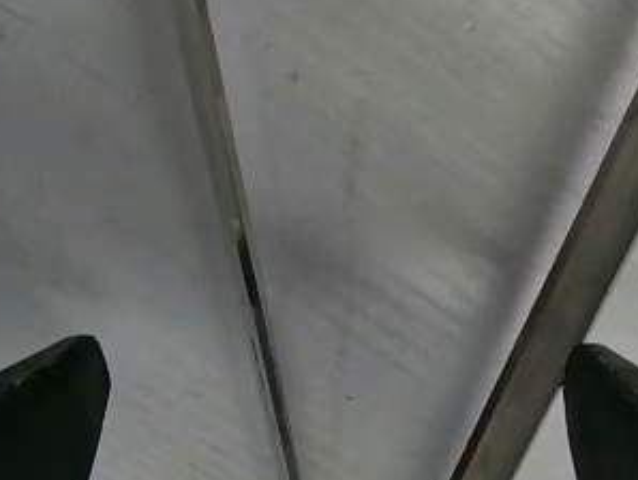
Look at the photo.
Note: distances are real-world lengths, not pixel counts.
What's the spatial distance between point (609, 335) and point (484, 28)?
=> 0.071 m
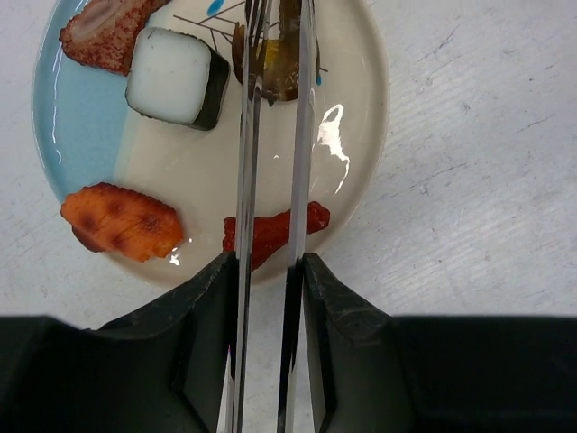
What's the spatial distance between point (196, 109) and point (330, 179)?
=> 0.077 m
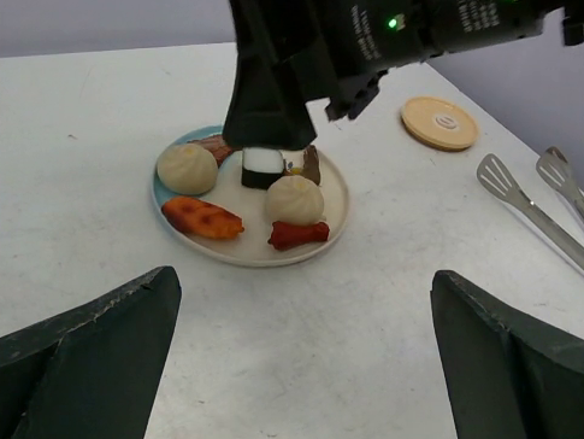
What's the spatial distance between point (388, 287) and point (279, 222)?
=> 0.123 m
